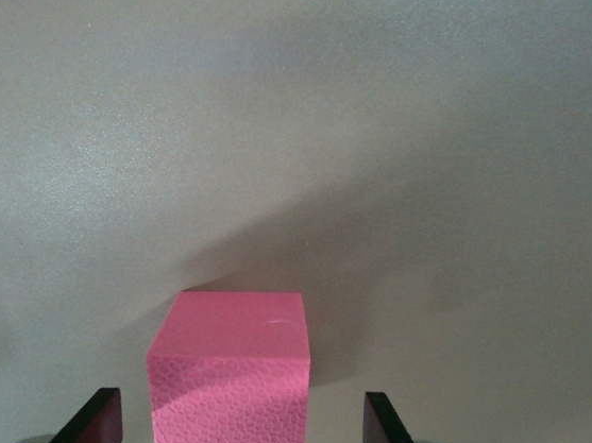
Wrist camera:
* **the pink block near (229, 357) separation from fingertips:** 3.0 cm
